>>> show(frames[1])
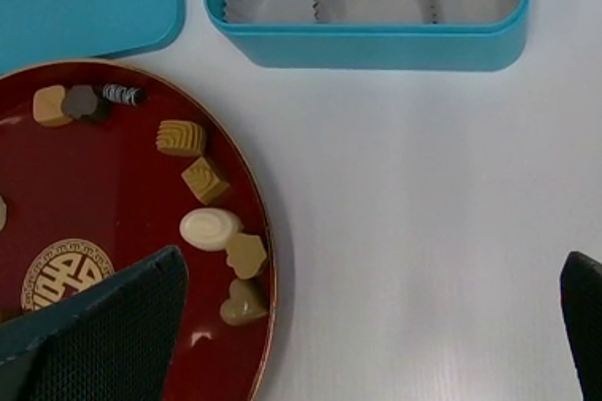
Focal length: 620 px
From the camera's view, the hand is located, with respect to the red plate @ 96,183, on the right.
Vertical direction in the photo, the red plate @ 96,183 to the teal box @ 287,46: up.
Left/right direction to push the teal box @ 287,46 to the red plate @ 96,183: left.
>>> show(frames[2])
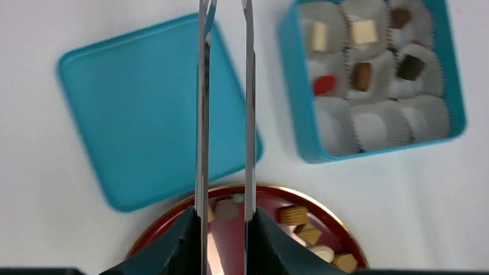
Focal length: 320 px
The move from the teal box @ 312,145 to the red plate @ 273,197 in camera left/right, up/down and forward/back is 4.0 cm left, 5.8 cm down and 2.0 cm forward.
